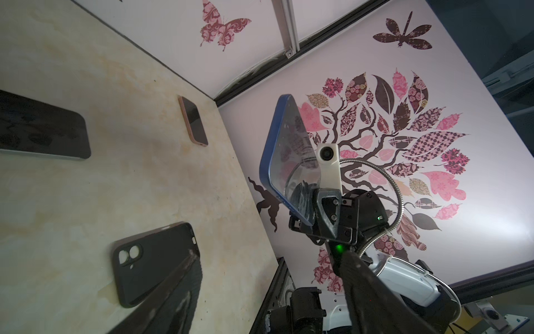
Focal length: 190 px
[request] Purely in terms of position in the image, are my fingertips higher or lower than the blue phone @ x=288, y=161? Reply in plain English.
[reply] In the image, the fingertips appear lower than the blue phone @ x=288, y=161.
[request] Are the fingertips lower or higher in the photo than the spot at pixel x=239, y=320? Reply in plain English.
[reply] The fingertips are higher in the photo.
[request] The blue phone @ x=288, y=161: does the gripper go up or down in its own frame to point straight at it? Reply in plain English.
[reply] In the gripper's own frame, pointing straight at the blue phone @ x=288, y=161 requires the gripper to move up.
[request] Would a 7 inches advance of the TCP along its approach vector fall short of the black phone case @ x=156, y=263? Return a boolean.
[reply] False
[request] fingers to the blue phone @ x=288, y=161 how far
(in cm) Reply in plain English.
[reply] The distance separating the blue phone @ x=288, y=161 from the fingertips is 7.0 centimetres.
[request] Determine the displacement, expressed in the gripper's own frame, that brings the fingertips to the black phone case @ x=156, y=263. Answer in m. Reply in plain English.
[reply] In the end effector's own frame, reaching the black phone case @ x=156, y=263 takes a move of 0.174 metres left, 0.175 metres down and 0.131 metres forward.
